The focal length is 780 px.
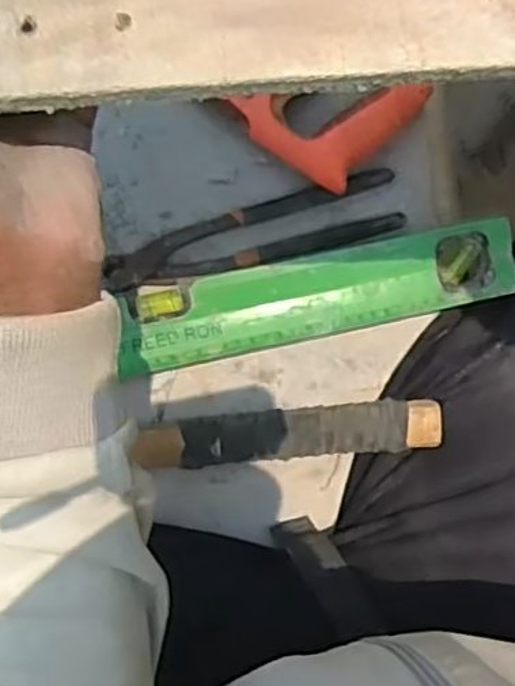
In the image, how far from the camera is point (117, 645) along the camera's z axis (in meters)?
0.32

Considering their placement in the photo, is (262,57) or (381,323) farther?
(381,323)

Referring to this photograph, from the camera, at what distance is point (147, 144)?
0.61 meters

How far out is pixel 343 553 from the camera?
1.752 ft

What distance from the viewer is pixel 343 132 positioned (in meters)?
0.56

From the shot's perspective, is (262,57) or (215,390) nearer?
(262,57)

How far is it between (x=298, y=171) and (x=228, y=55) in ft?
1.04

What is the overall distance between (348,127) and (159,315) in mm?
189

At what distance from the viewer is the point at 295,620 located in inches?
19.81

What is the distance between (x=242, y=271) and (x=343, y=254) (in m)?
0.07

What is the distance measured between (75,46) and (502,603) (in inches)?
16.60

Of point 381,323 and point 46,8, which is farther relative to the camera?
point 381,323

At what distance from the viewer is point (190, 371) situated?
592mm

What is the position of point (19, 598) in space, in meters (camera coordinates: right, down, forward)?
(-0.088, 0.096, 0.292)

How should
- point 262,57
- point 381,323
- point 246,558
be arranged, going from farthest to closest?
point 381,323
point 246,558
point 262,57

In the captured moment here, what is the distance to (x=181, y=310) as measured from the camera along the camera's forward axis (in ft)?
1.86

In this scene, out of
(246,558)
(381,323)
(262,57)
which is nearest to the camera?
(262,57)

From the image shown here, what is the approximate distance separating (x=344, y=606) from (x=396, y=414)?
13.9 centimetres

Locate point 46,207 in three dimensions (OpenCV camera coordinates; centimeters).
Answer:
(-7.5, -4.8, 28.6)

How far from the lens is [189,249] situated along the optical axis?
0.60m

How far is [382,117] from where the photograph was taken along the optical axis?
0.56 metres

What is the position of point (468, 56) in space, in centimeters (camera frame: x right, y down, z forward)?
(7.2, -9.7, 26.9)

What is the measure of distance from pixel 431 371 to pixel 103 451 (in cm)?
34.6
